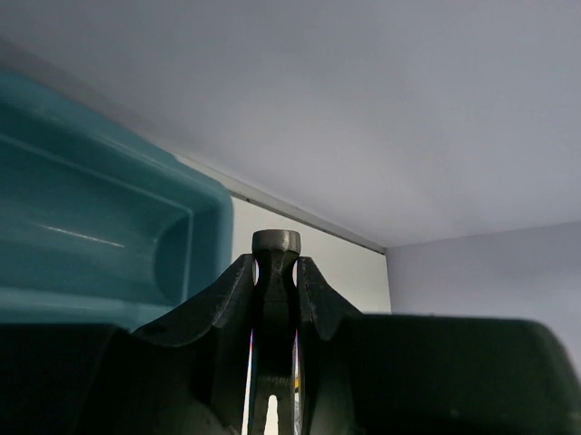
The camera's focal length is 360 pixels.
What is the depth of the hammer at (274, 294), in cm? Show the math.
Actual span ~ 5.7 cm
Opposite edges: (273, 394), (276, 230)
Span in pixels = sqrt((276 - 273)**2 + (394 - 230)**2) = 164 px
Distance = focal length * actual span / span in pixels = 360 * 5.7 / 164 = 12.5 cm
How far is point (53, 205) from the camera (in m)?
0.297
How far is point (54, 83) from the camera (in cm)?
31.6
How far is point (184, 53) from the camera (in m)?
0.288
